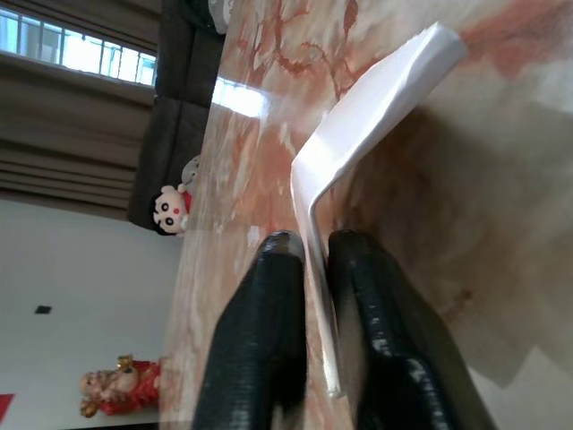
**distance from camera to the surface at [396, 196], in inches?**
Around 5.6 inches.

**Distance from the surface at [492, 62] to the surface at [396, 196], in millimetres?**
Roughly 55 millimetres.

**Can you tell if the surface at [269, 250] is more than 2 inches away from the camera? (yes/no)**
Yes.

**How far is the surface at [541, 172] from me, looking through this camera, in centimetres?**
I'd estimate 9.1 centimetres.

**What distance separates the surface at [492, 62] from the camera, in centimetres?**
Roughly 11.0 centimetres from the viewpoint.

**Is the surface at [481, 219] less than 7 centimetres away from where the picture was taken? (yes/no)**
No.

